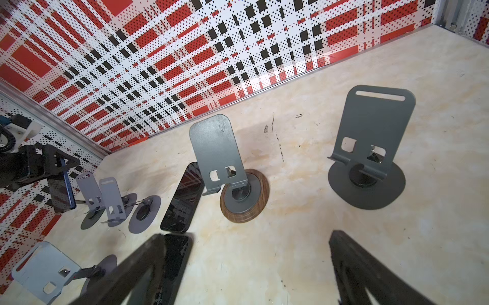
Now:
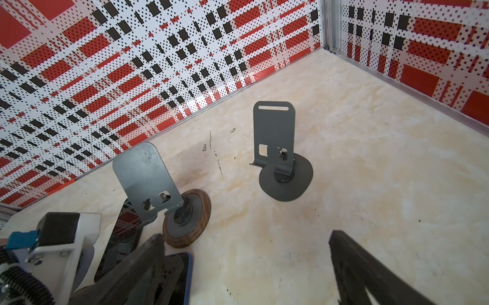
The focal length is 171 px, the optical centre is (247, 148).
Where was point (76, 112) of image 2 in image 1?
[155, 78]
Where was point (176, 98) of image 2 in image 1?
[240, 74]
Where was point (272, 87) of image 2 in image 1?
[353, 72]
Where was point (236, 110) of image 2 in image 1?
[305, 94]
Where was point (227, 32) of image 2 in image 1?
[310, 2]
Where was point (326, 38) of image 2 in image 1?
[444, 11]
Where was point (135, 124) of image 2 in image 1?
[200, 95]
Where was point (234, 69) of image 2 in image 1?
[308, 46]
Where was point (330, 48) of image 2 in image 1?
[447, 25]
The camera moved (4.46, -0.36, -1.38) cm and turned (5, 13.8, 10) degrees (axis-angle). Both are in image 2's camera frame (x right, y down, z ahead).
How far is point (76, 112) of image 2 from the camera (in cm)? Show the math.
In image 1: (155, 78)
Lens distortion: small
With the camera's turn undone = (155, 78) rotated by (-5, -13.8, -10) degrees = (85, 107)
Parallax in x = 85 - 76 = 9 px, too small to triangulate
Estimated depth ≈ 48.8 cm
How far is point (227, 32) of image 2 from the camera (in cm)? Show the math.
In image 1: (310, 2)
Lens distortion: small, but non-square pixels can throw off triangulation
Estimated depth ≈ 45.3 cm
